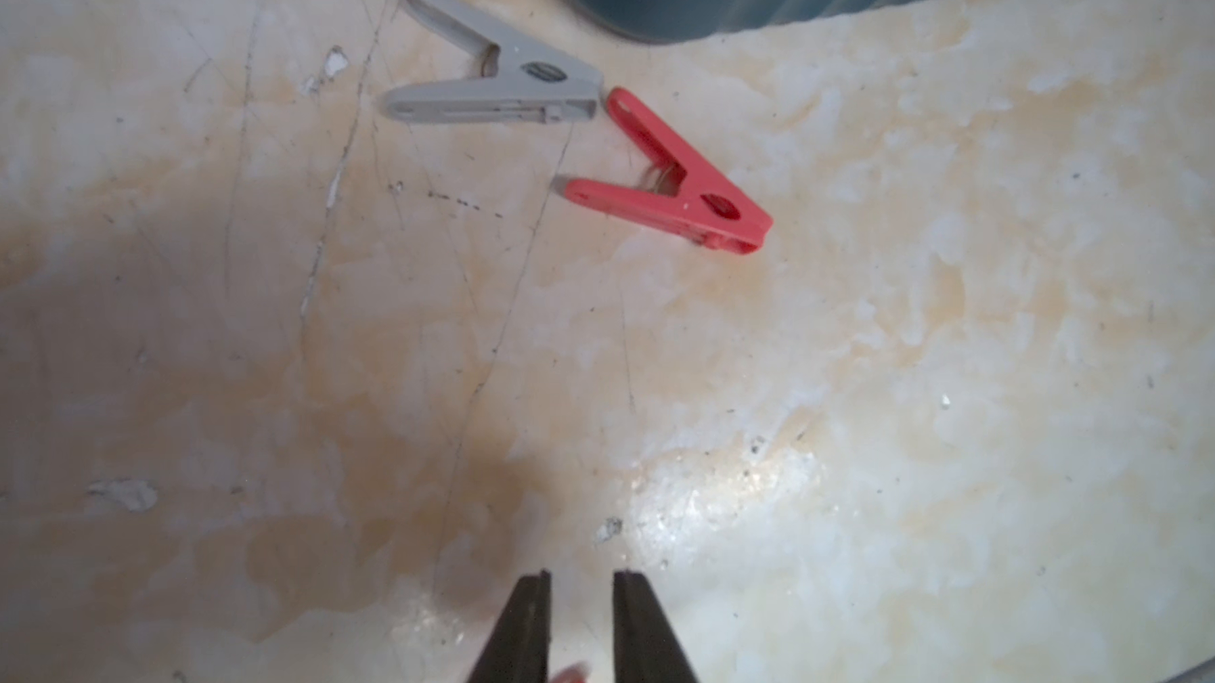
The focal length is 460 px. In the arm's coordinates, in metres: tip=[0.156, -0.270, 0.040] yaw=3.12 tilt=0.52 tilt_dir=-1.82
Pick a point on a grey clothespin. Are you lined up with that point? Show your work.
Grey clothespin: pixel (533, 84)
Spot straight below the gripper: (562, 537)
Error right in the image ≈ -0.008 m
Error up in the image ≈ 0.113 m
Image right, in the arm's axes = (cos(yaw), sin(yaw)) = (cos(3.12), sin(3.12)) = (-1.000, 0.022)
Image up, in the arm's axes = (-sin(yaw), cos(yaw)) = (-0.022, -1.000)
Move = error right × image right + error up × image up = -0.008 × (-1.000, 0.022) + 0.113 × (-0.022, -1.000) = (0.006, -0.113) m
Goal = tip + move = (0.156, -0.270) + (0.006, -0.113) = (0.162, -0.383) m
Length of the move = √(0.006² + (-0.113)²) = 0.113 m
Lined up (within 0.02 m)? 0.113 ≥ 0.02, so no
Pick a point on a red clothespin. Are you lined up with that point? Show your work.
Red clothespin: pixel (709, 211)
Spot straight below the gripper: (562, 537)
Error right in the image ≈ 0.038 m
Error up in the image ≈ 0.083 m
Image right, in the arm's axes = (cos(yaw), sin(yaw)) = (cos(3.12), sin(3.12)) = (-1.000, 0.022)
Image up, in the arm's axes = (-sin(yaw), cos(yaw)) = (-0.022, -1.000)
Move = error right × image right + error up × image up = 0.038 × (-1.000, 0.022) + 0.083 × (-0.022, -1.000) = (-0.040, -0.082) m
Goal = tip + move = (0.156, -0.270) + (-0.040, -0.082) = (0.116, -0.352) m
Length of the move = √((-0.040)² + (-0.082)²) = 0.091 m
Lined up (within 0.02 m)? 0.091 ≥ 0.02, so no
